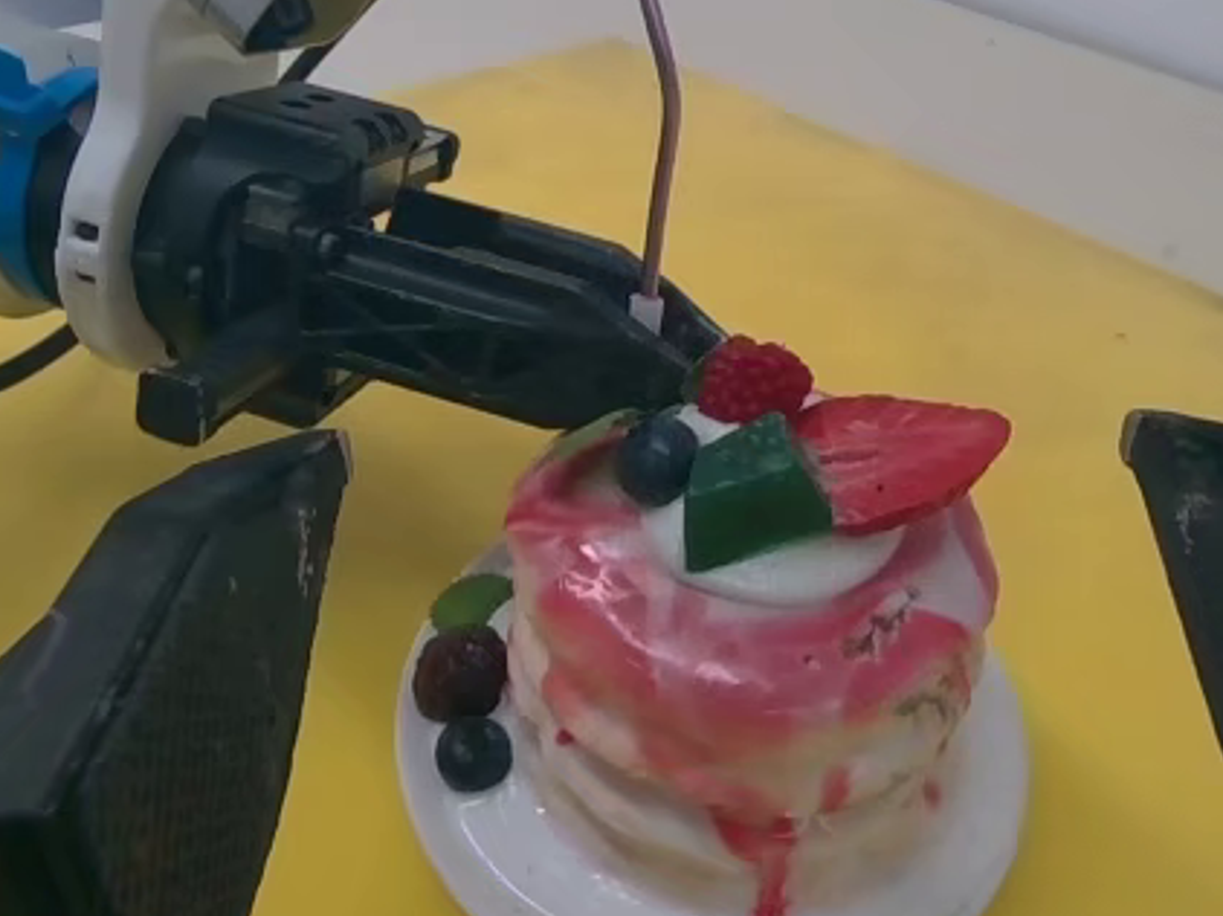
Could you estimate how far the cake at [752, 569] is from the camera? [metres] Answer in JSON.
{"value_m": 0.174}
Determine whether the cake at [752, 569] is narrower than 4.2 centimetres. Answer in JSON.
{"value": false}
